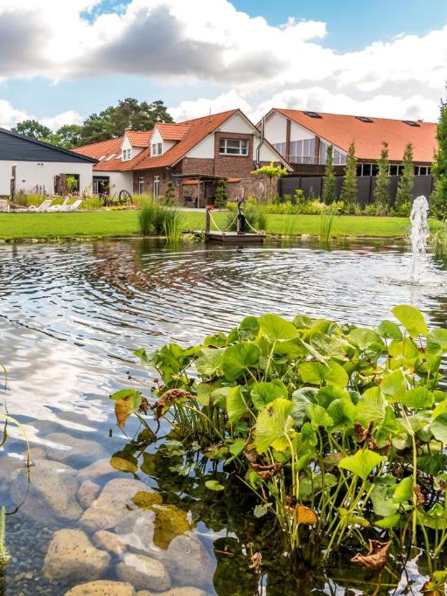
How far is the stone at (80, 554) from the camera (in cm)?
220.1
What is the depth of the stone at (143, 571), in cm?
214.6
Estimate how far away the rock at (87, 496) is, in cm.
269.1
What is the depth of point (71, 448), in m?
3.13
